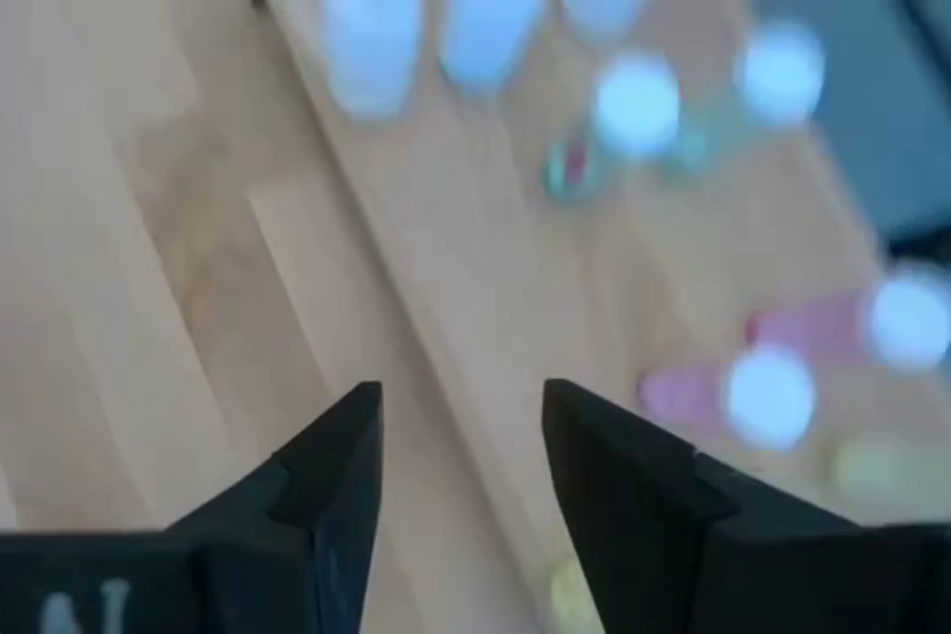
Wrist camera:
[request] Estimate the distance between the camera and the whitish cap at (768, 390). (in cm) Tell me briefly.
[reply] 16.5 cm, roughly.
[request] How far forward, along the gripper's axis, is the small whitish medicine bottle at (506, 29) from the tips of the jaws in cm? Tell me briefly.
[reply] Around 12.2 cm forward.
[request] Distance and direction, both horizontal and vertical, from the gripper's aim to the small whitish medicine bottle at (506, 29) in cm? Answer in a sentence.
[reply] Adjust 2.3 cm right and 7.9 cm up.
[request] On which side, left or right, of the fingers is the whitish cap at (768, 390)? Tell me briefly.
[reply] Hmm, right.
